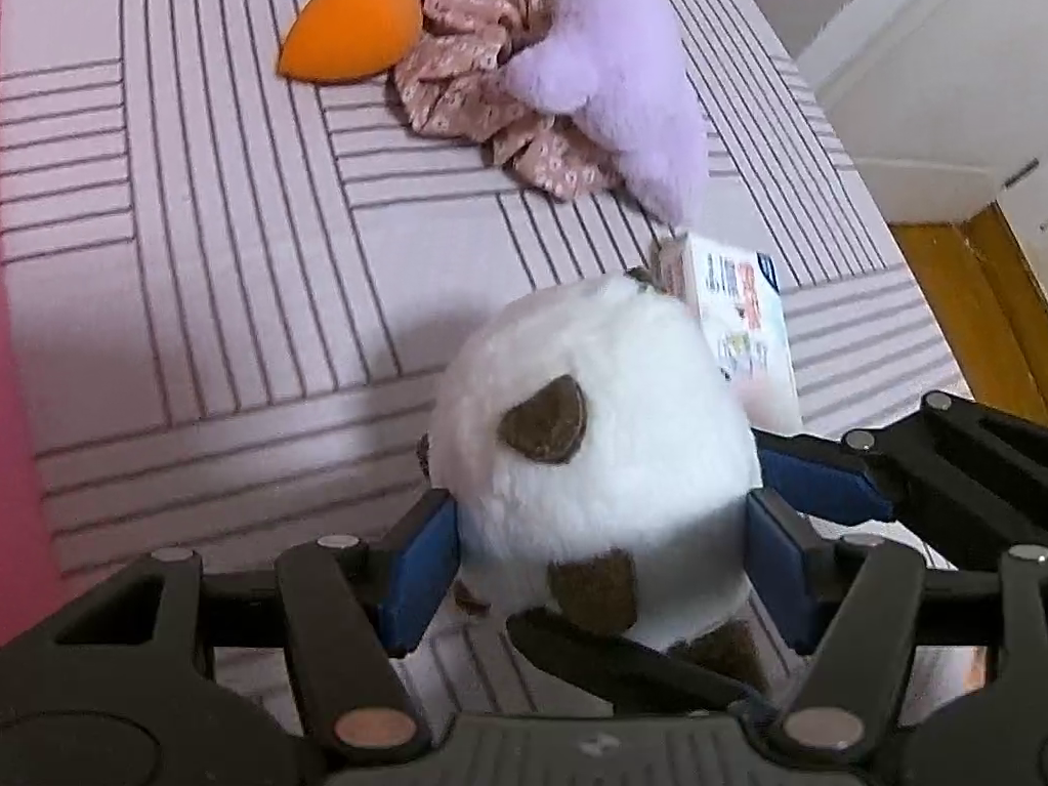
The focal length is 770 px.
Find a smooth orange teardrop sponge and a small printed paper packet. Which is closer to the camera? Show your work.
Smooth orange teardrop sponge: pixel (349, 22), depth ≈ 23.6 cm
Small printed paper packet: pixel (739, 312), depth ≈ 27.0 cm
Compare the depths: 23.6 < 27.0
Answer: smooth orange teardrop sponge
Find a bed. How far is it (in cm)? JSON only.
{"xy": [197, 267], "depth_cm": 20.6}
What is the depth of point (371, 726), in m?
0.058
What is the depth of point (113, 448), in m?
0.173
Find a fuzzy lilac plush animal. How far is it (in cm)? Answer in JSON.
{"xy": [605, 75], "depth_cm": 23.3}
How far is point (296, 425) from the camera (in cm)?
20.1
